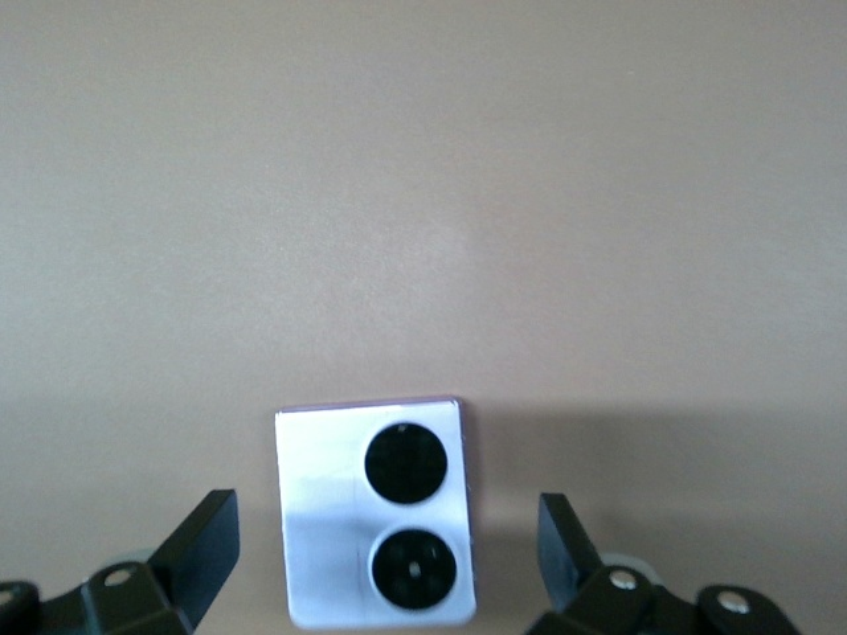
- How far is the lavender-white phone near column 376, row 521 in front of your fingers, counting only the direction they point? Use millimetres.
- 32mm
- State the lateral offset of the lavender-white phone near column 376, row 521 with respect to the gripper tips. Use millimetres.
- 8mm to the left
- What vertical jog, in the tool frame, puts the fingertips in line with the lavender-white phone near column 376, row 521? Use millimetres.
- 23mm down
